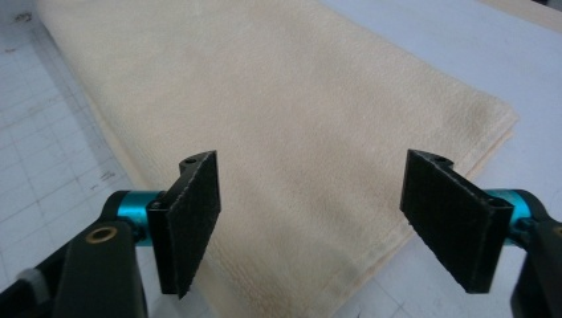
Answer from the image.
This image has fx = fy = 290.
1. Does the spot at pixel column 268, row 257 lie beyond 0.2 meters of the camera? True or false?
False
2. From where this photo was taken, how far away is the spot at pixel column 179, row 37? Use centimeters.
21.7 centimeters
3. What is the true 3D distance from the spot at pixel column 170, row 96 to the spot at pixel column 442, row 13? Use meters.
0.247 meters
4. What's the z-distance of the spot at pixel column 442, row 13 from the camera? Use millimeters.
259 millimeters
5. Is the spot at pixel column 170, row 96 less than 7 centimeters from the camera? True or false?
False
